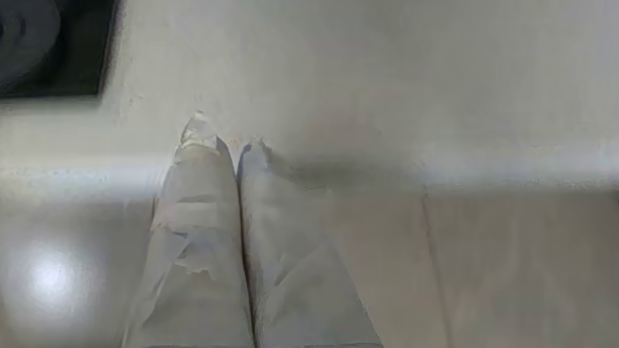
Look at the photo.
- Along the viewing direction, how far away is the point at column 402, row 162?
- About 50.4 cm
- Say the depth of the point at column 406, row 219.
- About 136.8 cm
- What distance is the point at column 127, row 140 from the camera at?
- About 50.4 cm
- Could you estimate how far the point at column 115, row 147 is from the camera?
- About 50.0 cm
